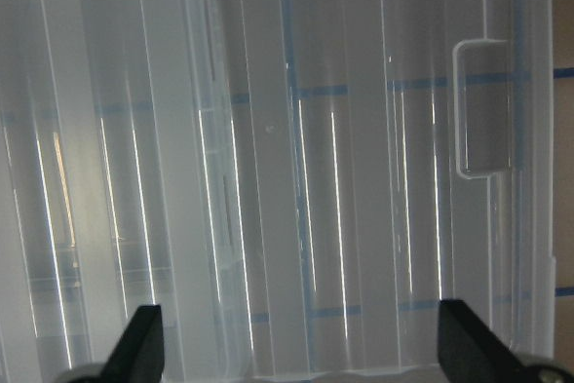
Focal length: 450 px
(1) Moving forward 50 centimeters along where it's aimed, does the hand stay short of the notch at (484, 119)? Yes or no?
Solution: no
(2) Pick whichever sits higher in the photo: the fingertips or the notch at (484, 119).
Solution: The notch at (484, 119) is higher in the photo.
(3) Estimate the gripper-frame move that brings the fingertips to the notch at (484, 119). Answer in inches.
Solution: It's 8.5 inches right, 2.1 inches up and 12.5 inches forward in the gripper's frame.
